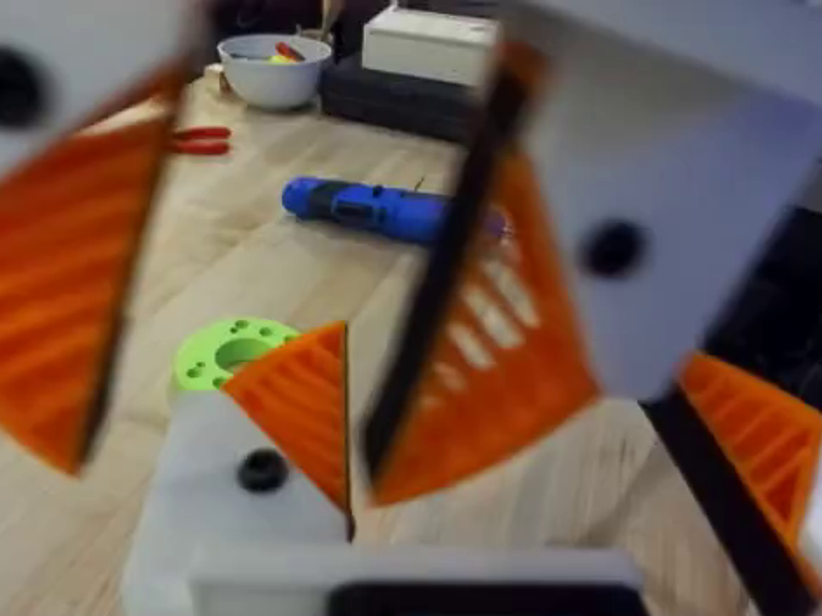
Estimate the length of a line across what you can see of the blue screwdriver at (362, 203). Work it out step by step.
Physical span: about 4.1 cm
Edge pixels: (357, 230), (366, 185)
Span in pixels = sqrt((366 - 357)^2 + (230 - 185)^2) = 46 px
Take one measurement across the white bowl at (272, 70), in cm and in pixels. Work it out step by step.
Physical span: about 12.7 cm
Edge pixels: (223, 72), (321, 72)
Span in pixels = 321 - 223 = 98 px
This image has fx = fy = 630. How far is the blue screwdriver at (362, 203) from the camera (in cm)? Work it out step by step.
Depth = focal length * physical span / span in pixels = 630 * 4.1 / 46 = 56.2 cm
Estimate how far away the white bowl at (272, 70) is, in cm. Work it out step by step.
Depth = focal length * physical span / span in pixels = 630 * 12.7 / 98 = 81.6 cm
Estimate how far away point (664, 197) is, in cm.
9.8
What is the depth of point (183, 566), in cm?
13.1
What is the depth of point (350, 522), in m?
0.162
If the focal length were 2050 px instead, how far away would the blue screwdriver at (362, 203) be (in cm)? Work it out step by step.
Depth = focal length * physical span / span in pixels = 2050 * 4.1 / 46 = 182.7 cm
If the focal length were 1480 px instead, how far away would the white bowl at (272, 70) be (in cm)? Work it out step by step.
Depth = focal length * physical span / span in pixels = 1480 * 12.7 / 98 = 191.8 cm
